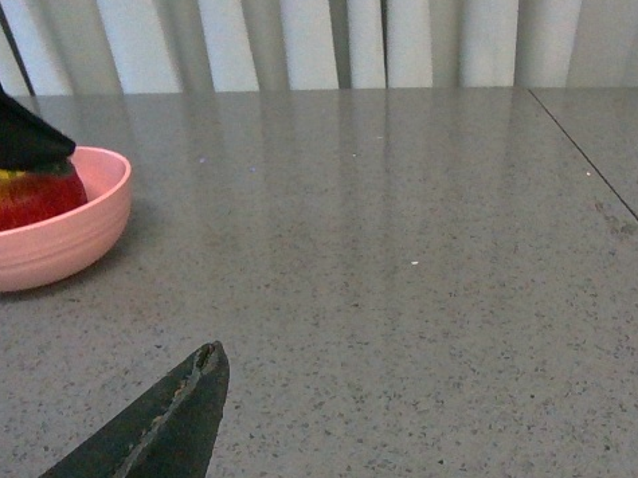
<question>fingertips—the bowl at [36, 254] distance?</question>
<answer>27.2 centimeters</answer>
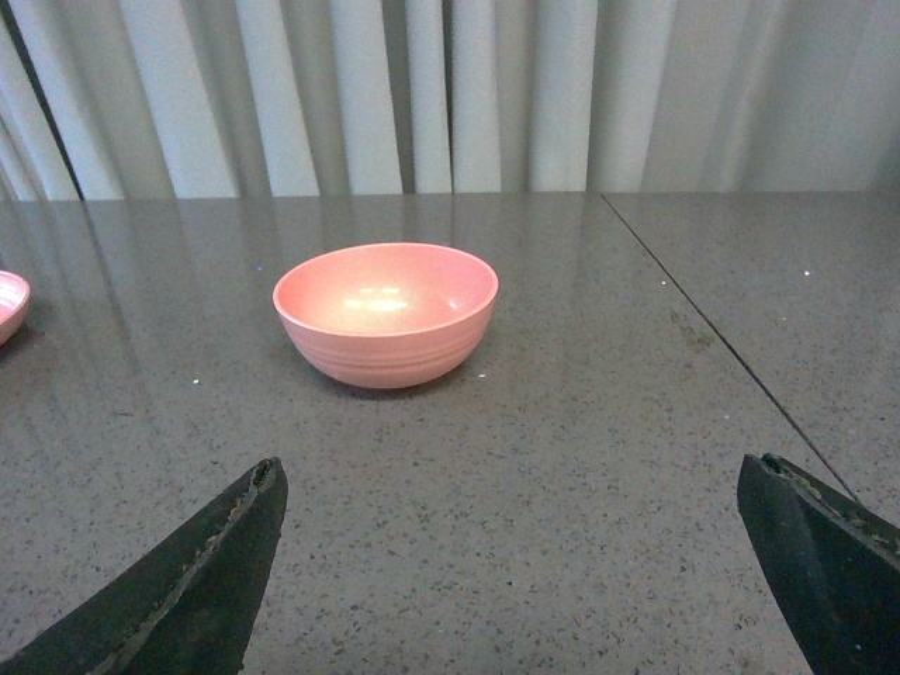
<question>fingertips—the bowl at [380, 315] distance?</question>
<answer>30.8 centimeters</answer>
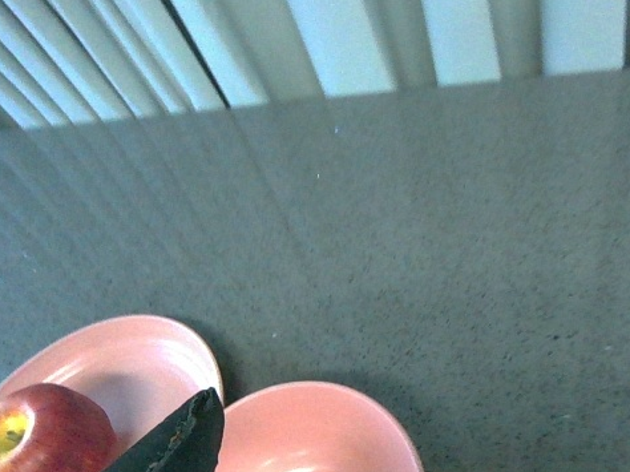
<question>fingertips—the plate at [140, 364] distance?</question>
<answer>33.9 centimeters</answer>
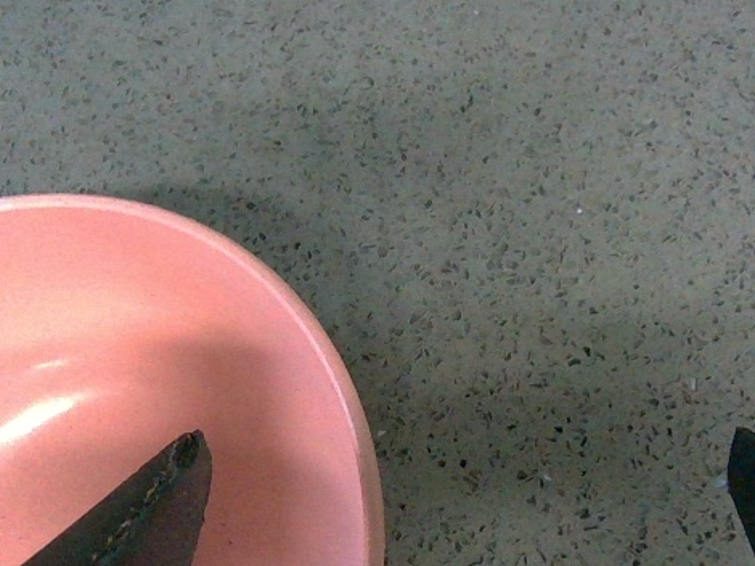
<question>fingertips—the bowl at [66, 333] distance?</question>
<answer>11.1 centimeters</answer>
